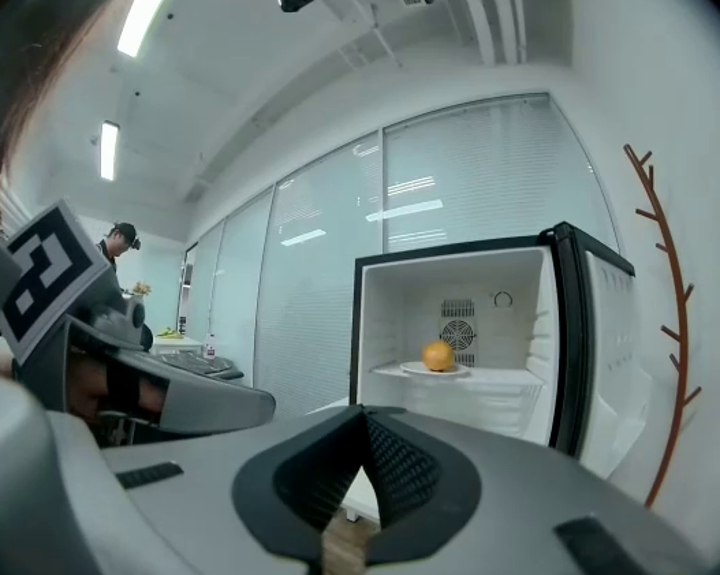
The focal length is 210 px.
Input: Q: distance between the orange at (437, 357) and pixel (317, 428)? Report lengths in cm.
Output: about 36.4 centimetres
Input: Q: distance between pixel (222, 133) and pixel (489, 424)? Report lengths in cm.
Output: about 369.0 centimetres
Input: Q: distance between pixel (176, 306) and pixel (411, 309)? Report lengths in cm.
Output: about 461.3 centimetres
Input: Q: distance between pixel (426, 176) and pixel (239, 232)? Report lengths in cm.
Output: about 191.0 centimetres
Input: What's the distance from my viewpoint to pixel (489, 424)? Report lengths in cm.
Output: about 39.9 centimetres
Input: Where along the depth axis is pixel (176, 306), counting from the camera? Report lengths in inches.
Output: about 128.3 inches
